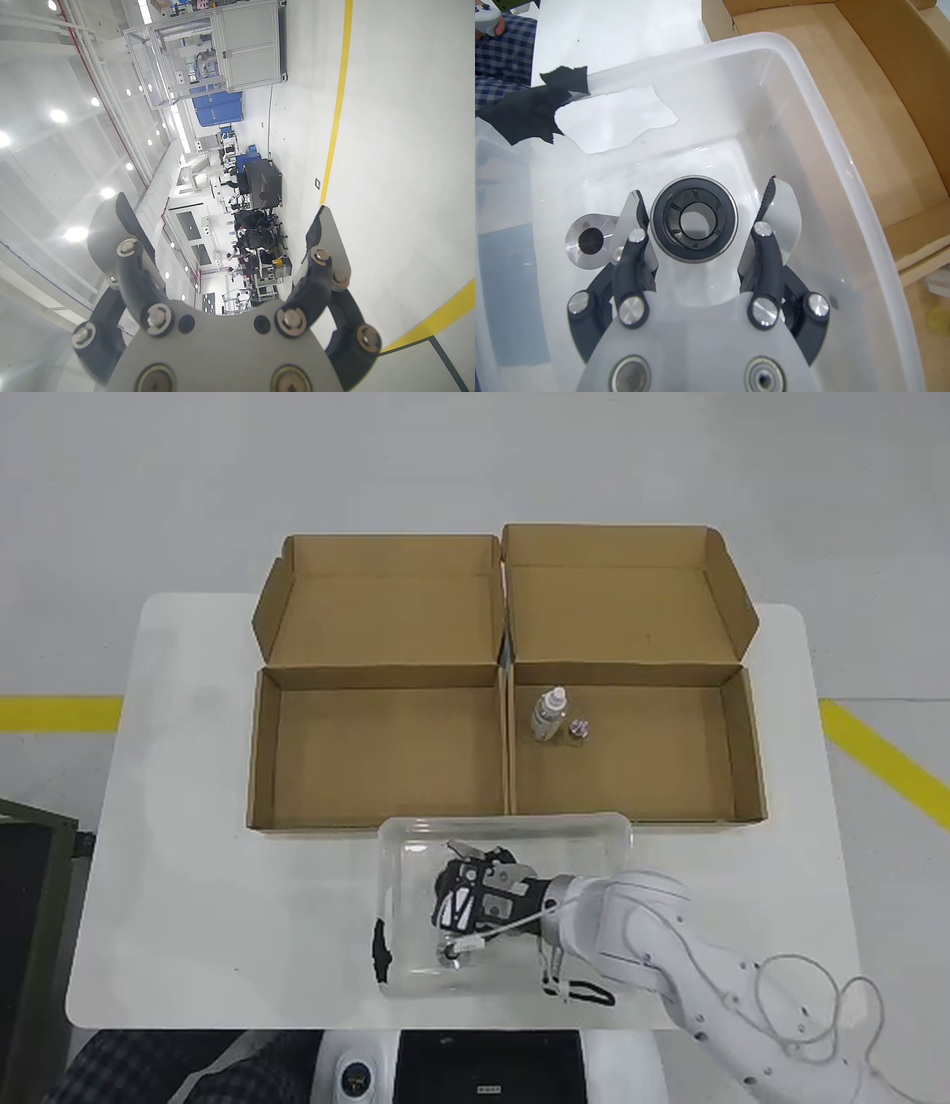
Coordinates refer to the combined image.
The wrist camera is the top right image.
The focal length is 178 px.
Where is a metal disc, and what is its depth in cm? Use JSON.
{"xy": [586, 241], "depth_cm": 12.3}
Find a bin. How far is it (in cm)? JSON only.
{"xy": [809, 111], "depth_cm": 8.8}
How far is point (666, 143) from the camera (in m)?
0.169
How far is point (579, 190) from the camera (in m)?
0.180
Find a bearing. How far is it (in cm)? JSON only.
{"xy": [694, 223], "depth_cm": 16.9}
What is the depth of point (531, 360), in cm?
14.7
